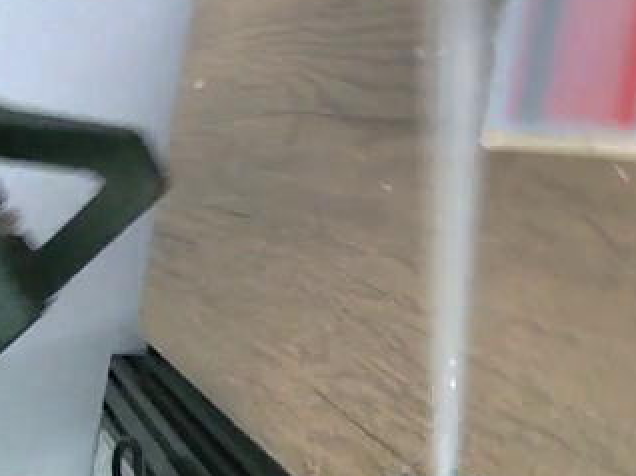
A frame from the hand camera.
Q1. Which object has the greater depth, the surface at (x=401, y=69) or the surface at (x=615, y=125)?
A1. The surface at (x=401, y=69)

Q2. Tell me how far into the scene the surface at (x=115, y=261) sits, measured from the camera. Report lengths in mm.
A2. 720 mm

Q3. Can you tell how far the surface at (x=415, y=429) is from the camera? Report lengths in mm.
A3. 313 mm

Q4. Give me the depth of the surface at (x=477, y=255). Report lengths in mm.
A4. 292 mm

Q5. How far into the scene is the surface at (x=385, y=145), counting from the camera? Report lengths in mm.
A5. 361 mm

